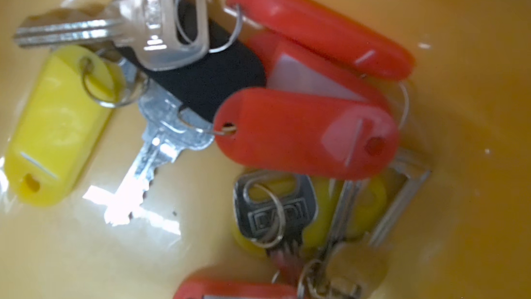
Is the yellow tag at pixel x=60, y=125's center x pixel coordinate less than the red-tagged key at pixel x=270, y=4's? yes
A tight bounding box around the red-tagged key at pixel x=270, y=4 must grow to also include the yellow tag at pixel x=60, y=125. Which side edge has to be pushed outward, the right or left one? left
